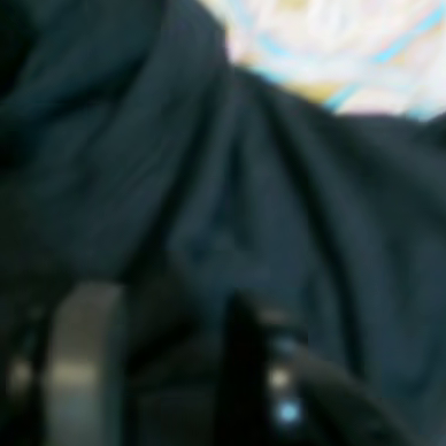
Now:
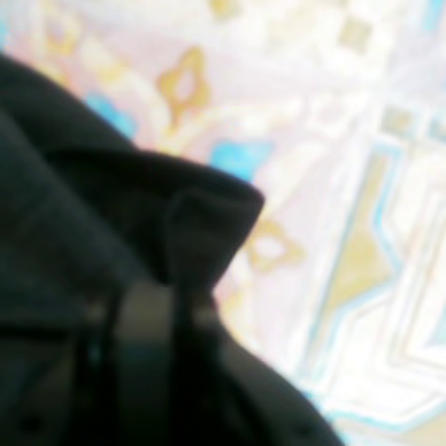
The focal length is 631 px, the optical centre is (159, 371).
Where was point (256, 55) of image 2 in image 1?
out of view
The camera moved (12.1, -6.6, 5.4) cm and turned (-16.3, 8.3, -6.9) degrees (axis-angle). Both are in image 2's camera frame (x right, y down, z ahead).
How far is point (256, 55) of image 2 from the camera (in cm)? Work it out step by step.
Match in image 1: out of view, so can't triangulate
Estimated depth ≈ 15.2 cm
